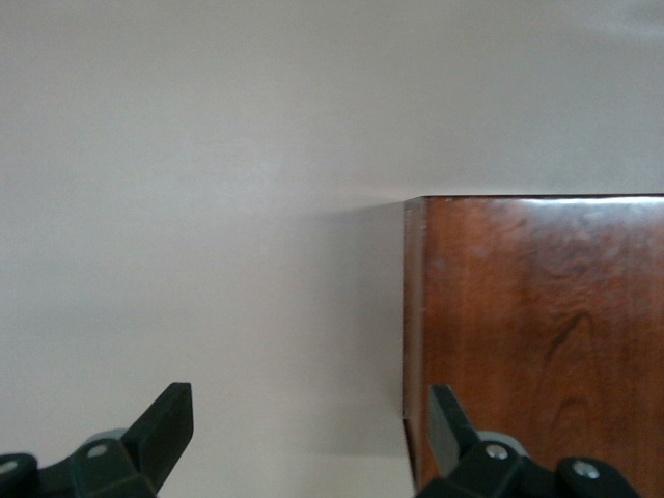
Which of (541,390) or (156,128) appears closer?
(541,390)

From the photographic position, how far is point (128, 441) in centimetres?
11.8

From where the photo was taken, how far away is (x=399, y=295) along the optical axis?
24.24 inches

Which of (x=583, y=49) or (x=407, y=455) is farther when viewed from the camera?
(x=407, y=455)

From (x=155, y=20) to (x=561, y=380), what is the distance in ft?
2.372

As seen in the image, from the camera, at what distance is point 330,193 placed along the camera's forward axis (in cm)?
60.9

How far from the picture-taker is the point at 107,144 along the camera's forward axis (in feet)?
2.061

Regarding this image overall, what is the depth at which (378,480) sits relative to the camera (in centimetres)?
64.8

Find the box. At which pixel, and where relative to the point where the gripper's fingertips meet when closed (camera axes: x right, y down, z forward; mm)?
(540, 332), offset (213, 16, 232)

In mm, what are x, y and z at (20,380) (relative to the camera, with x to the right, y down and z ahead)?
(-537, 216, 679)

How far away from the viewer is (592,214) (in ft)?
1.252

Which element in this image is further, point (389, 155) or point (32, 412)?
point (32, 412)

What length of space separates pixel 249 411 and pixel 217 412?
0.054 m

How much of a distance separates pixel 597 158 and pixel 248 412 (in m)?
0.658

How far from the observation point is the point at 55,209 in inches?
25.39

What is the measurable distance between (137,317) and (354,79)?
0.508m

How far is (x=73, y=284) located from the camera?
0.656 m

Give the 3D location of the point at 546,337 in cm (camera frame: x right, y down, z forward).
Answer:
(20.9, 8.4, 39.7)
